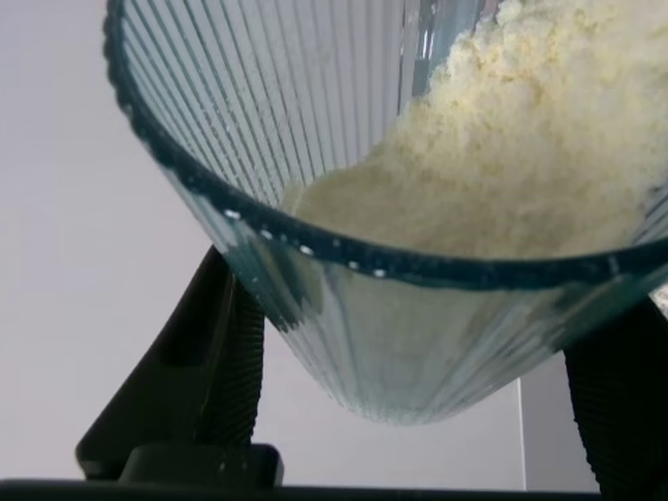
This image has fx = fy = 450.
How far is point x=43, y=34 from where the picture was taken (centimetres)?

39.6 cm

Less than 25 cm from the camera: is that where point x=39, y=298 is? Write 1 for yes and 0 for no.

0

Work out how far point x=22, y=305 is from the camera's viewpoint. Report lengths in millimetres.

478 mm

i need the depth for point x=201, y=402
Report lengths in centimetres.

7.4 cm

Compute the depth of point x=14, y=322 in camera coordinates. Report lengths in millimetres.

484 mm

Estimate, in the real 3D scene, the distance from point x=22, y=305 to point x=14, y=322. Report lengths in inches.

0.9 in

